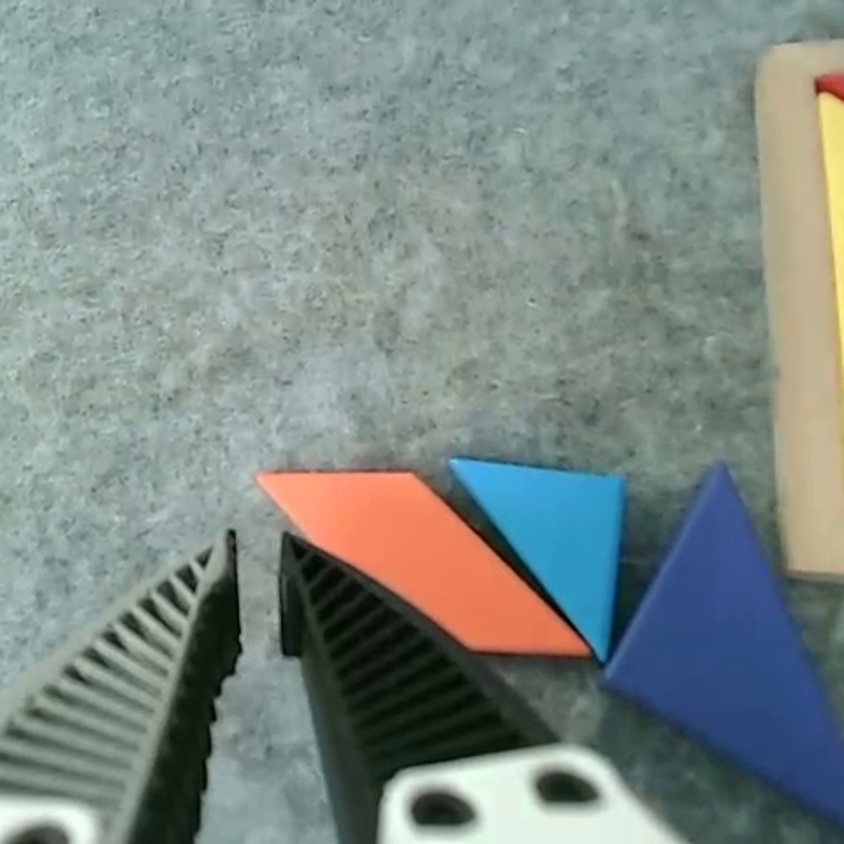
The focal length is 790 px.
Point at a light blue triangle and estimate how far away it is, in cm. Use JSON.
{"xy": [552, 530], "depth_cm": 15.1}
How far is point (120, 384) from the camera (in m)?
0.191
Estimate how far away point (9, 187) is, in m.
0.221
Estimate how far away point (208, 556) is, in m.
0.120
